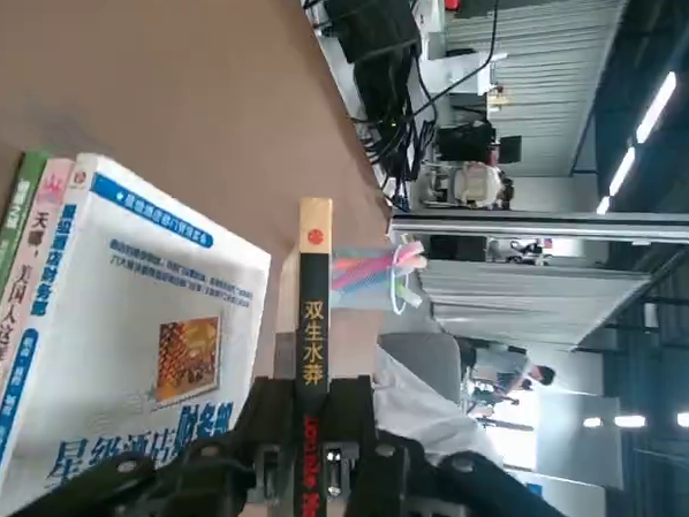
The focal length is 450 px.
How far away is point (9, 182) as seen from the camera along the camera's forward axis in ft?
0.671

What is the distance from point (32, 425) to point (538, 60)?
647.2cm

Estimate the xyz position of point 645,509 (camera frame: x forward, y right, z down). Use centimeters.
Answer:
(516.6, 349.9, 292.0)

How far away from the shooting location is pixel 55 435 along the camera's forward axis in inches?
7.28

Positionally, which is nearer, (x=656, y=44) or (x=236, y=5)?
(x=236, y=5)

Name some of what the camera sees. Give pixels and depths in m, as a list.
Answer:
- white book (143, 357): 0.228 m

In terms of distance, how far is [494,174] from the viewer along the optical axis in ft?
17.698

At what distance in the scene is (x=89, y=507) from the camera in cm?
8.3

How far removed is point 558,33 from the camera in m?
5.283

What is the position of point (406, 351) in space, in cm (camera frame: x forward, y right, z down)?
(140.3, 19.4, 29.3)

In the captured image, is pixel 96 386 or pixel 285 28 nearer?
pixel 96 386

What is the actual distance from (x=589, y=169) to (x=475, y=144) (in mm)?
1521

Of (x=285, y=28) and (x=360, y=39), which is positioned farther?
(x=360, y=39)

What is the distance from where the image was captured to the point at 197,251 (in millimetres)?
265

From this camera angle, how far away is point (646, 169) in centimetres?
513.6

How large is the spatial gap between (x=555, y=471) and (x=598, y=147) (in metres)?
4.290

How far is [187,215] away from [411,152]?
2.213 ft

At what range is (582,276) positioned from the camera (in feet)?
16.101
